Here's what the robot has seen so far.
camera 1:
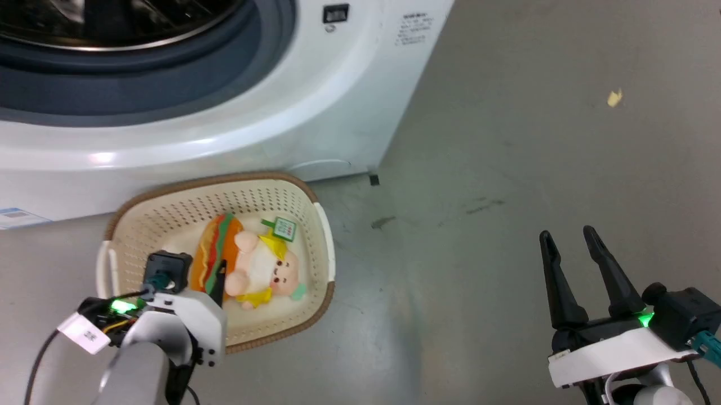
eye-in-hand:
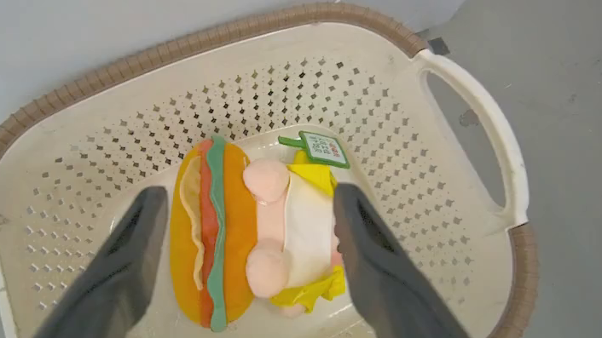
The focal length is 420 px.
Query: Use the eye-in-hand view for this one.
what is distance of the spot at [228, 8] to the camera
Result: 25.2 cm
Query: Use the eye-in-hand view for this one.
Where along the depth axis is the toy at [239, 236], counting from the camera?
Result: 29.1 cm
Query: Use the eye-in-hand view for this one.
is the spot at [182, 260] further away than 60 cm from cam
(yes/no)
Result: No
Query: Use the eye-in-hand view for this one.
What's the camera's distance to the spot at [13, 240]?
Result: 24.2 cm
